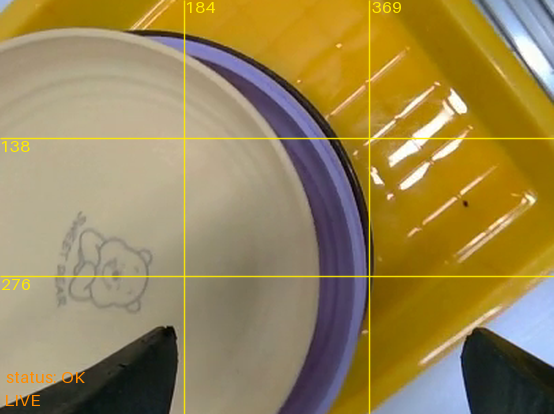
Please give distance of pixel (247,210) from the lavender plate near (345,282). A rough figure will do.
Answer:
around 50 millimeters
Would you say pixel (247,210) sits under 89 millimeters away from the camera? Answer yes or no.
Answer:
no
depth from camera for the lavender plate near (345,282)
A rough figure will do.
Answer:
around 219 millimeters
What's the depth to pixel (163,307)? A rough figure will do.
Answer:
around 231 millimeters
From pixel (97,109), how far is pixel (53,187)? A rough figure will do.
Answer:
around 38 millimeters
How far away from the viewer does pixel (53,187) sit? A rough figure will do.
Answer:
around 237 millimeters
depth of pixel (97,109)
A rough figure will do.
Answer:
around 233 millimeters
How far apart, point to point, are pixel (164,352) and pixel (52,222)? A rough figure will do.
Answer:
around 124 millimeters
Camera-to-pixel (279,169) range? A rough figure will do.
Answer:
around 214 millimeters
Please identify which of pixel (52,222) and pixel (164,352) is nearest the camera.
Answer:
pixel (164,352)
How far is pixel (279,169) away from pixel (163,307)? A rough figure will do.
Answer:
around 78 millimeters
